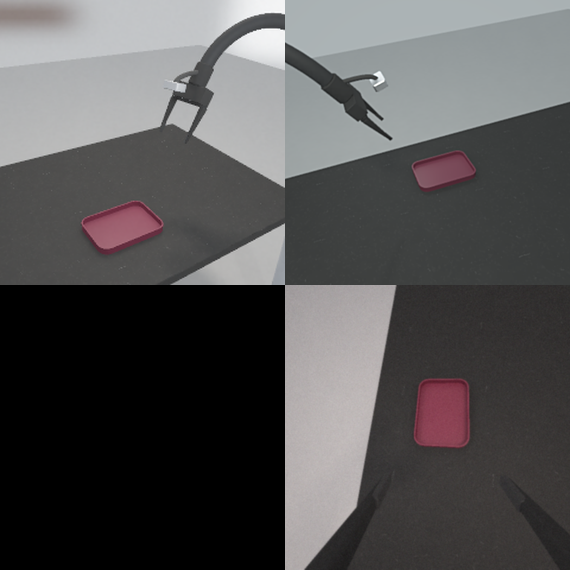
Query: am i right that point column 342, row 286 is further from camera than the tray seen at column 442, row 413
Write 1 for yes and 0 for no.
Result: 1
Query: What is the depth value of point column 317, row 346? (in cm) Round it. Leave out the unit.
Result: 167
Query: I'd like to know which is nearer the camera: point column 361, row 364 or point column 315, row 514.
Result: point column 315, row 514
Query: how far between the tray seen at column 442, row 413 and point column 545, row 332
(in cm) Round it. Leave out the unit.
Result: 46
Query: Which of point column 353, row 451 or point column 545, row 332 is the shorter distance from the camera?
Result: point column 545, row 332
